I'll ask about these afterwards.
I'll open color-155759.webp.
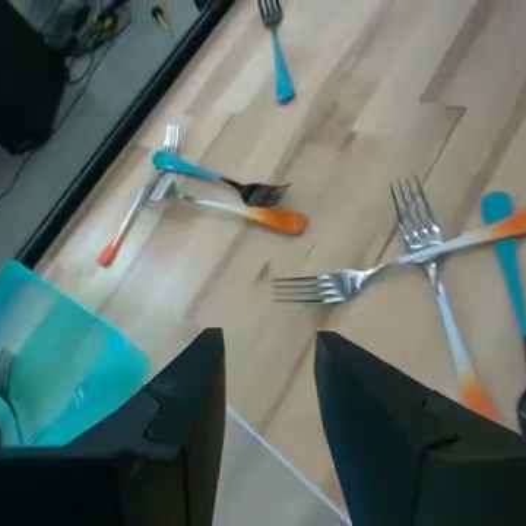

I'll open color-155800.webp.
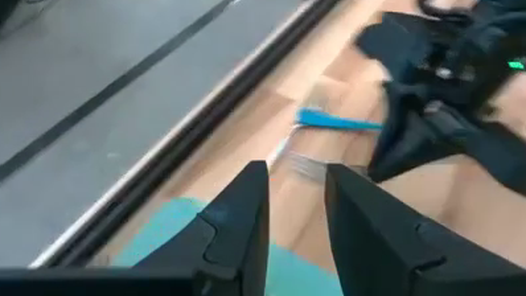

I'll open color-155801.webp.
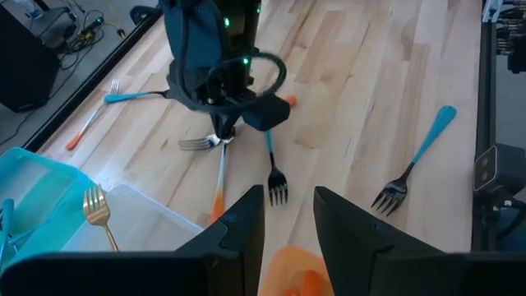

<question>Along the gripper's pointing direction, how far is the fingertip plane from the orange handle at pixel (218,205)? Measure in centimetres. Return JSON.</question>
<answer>{"estimate_cm": 22.8}</answer>
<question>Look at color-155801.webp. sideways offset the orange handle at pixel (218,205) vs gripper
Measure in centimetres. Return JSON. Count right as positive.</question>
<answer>{"right_cm": -7.7}</answer>
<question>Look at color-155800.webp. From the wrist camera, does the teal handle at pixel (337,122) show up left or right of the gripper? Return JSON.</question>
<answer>{"estimate": "right"}</answer>
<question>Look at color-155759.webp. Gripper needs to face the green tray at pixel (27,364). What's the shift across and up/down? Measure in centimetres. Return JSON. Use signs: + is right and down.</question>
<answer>{"right_cm": -21.3, "down_cm": 19.7}</answer>
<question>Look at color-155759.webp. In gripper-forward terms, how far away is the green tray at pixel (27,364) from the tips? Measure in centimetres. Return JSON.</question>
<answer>{"estimate_cm": 31.4}</answer>
